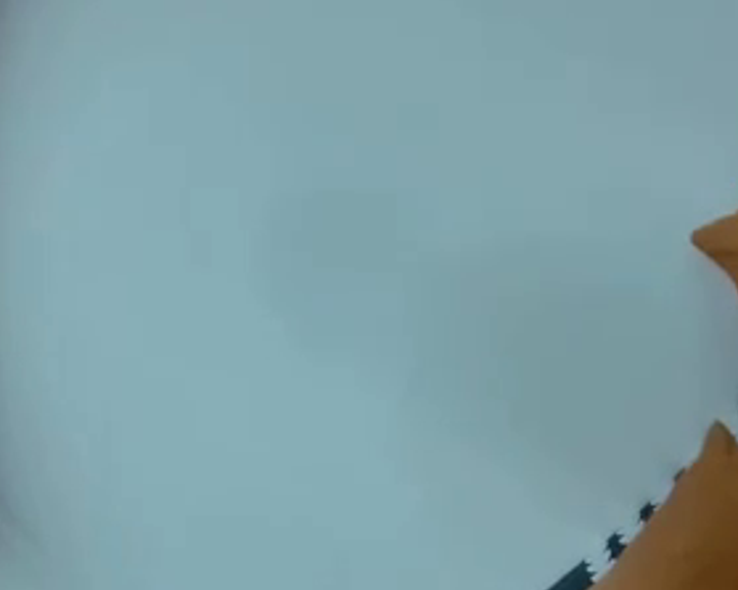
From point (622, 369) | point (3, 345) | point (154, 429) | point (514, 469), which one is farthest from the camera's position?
point (3, 345)

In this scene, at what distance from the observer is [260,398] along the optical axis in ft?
2.292

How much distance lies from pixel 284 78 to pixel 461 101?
0.893 feet

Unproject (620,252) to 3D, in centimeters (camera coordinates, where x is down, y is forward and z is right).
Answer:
(-6.9, 49.6, 31.3)

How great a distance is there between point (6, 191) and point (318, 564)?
1358 mm

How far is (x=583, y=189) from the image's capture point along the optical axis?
20.02 inches

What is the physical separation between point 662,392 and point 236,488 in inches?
30.75

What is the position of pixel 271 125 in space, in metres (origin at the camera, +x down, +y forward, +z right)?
(-0.275, 0.652, -0.147)

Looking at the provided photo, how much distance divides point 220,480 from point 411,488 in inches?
16.97

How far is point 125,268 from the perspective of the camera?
2.621ft

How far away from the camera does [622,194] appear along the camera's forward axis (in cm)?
49.2

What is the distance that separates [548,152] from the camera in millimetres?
520

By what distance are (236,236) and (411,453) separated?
18.38 inches

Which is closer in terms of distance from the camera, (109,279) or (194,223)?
(194,223)

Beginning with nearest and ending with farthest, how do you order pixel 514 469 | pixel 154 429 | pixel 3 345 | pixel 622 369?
1. pixel 622 369
2. pixel 514 469
3. pixel 154 429
4. pixel 3 345

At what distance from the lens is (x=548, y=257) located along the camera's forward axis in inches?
20.75

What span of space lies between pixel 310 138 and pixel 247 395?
449 mm

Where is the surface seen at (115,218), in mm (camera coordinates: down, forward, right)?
(-196, 798, -528)

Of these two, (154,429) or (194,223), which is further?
(154,429)

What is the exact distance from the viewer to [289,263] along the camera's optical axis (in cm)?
65.8

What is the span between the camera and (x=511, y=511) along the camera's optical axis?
549 mm

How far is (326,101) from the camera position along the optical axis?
617mm
